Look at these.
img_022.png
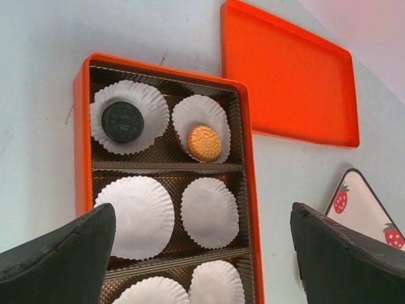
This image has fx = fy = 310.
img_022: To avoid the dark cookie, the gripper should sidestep right.
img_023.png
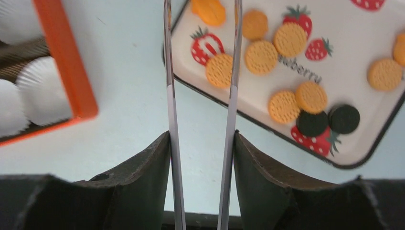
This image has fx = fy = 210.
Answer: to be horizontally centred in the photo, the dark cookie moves left.
